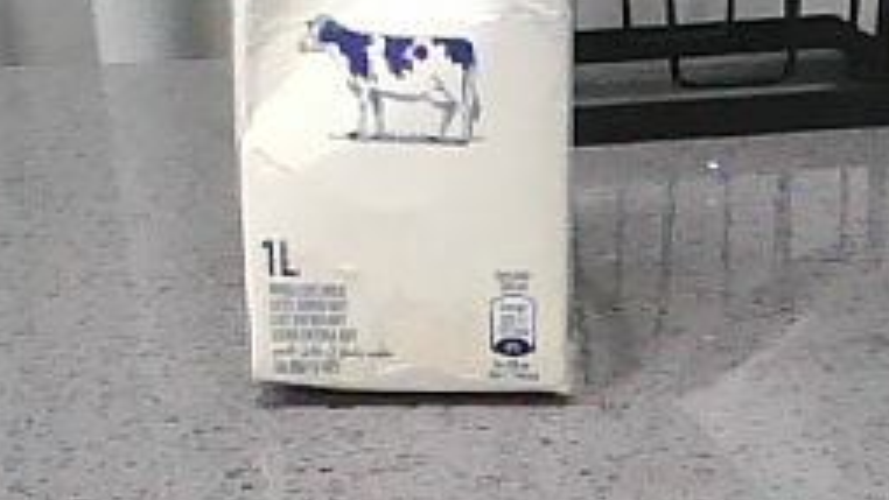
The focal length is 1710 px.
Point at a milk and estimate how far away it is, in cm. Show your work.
Pixel: (407, 15)
Opposite edges: (232, 10), (572, 10)
Apparent size = 572 - 232 = 340 px
Real size ≈ 7.1 cm
Depth = focal length · real size / apparent size = 1710 · 7.1 / 340 = 35.7 cm
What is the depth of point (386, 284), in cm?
38.1
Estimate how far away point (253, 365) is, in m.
0.39
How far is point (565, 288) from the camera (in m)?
0.38
